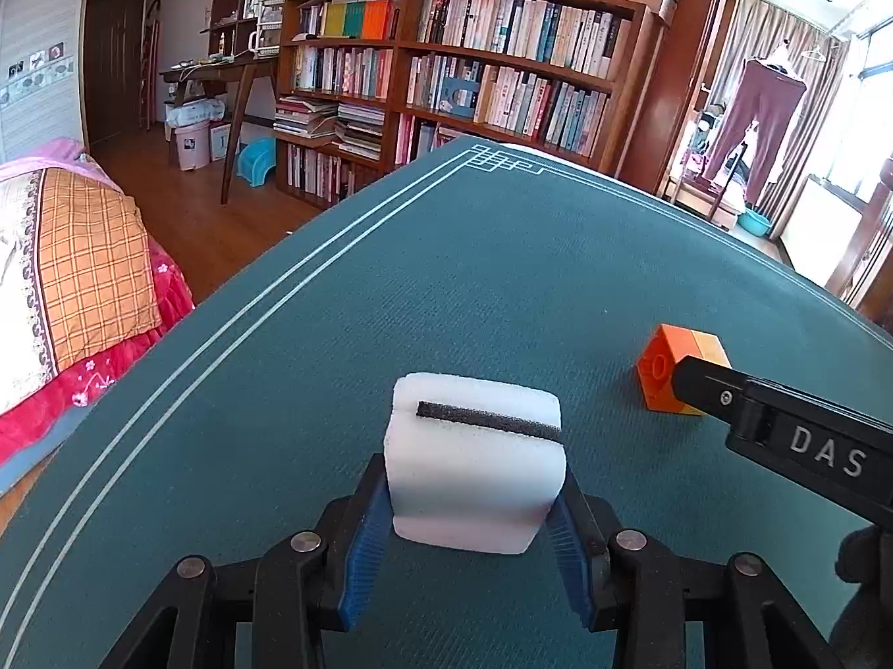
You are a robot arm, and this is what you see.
If a tool sweeps the orange block @ (672, 342) leftward in the camera image, does the orange block @ (672, 342) get closer to the white sponge block @ (474, 487)? -> yes
If they were matching objects, which would take up fewer pixels in this wrist-camera shot, the white sponge block @ (474, 487) or the orange block @ (672, 342)? -> the orange block
Suppose you list the objects from nearest to farthest relative to the camera. Is the orange block @ (672, 342) listed later than the white sponge block @ (474, 487)? -> yes
If the white sponge block @ (474, 487) slid into the orange block @ (672, 342), which way would the orange block @ (672, 342) get knocked from the camera's view, left or right? -> right
